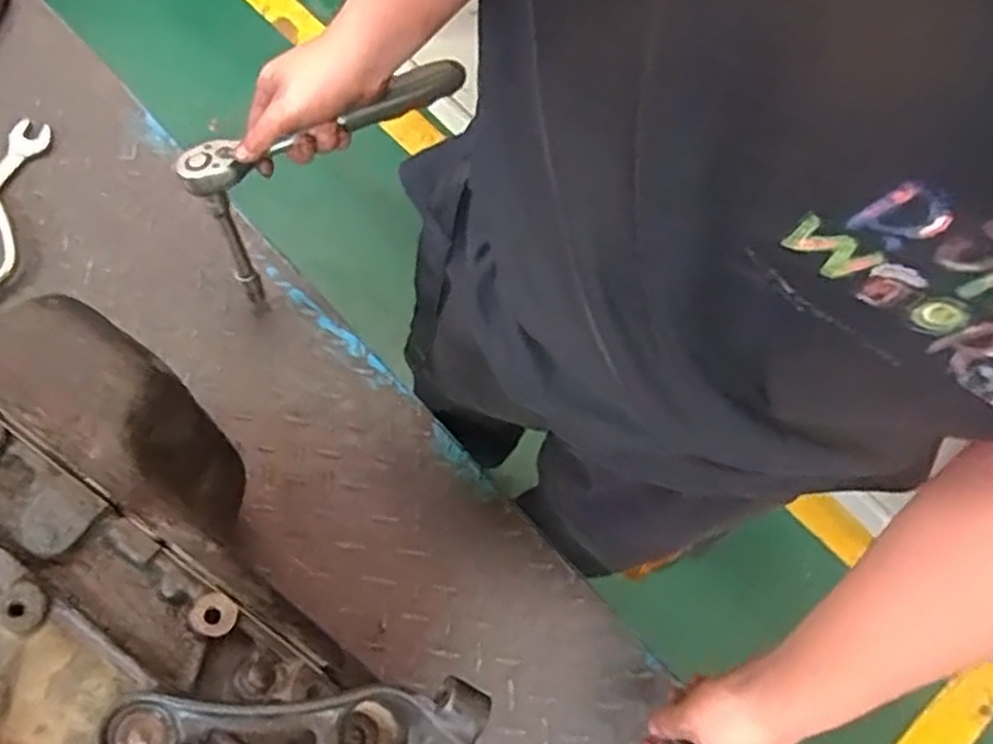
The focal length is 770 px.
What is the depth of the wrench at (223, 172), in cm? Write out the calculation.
Edge pixels: (464, 66), (248, 298)
Real span across the line of sight ≈ 28.1 cm
Apparent span = sqrt((464 - 248)^2 + (298 - 66)^2) = 317 px
Depth = focal length * real span / apparent span = 770 * 28.1 / 317 = 68.3 cm
